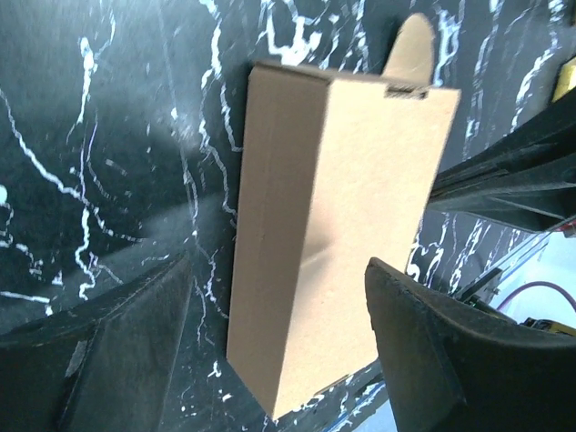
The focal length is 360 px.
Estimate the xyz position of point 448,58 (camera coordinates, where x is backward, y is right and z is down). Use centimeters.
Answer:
(-24.8, 11.1, -10.9)

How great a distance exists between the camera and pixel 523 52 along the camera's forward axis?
313 millimetres

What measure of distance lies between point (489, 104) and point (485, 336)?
30.8 centimetres

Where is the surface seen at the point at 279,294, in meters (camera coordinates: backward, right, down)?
(-0.167, -0.004, 0.037)

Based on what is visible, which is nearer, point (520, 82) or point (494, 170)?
point (494, 170)

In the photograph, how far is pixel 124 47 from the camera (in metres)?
0.125

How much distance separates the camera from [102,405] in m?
0.076

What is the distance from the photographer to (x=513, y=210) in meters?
0.233

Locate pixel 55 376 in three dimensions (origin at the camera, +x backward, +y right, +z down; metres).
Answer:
(-0.060, -0.040, 0.028)

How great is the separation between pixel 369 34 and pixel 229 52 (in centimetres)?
8.7

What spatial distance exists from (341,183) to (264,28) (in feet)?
0.250

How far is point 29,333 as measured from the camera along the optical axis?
6.7 cm

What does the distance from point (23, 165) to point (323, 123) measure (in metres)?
0.106

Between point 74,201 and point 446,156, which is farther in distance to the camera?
point 446,156

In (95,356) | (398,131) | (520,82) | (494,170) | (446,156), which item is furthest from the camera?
(520,82)

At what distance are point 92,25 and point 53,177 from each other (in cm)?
5.5

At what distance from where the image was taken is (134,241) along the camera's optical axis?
15.8 centimetres

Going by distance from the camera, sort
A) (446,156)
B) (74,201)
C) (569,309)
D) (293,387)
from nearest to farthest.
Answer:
(74,201) < (293,387) < (446,156) < (569,309)

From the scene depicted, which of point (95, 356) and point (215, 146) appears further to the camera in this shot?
point (215, 146)

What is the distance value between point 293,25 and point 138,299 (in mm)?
137

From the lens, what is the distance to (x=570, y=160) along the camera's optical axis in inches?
7.36

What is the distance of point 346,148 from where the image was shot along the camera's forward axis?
0.140 m

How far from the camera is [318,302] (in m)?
0.173
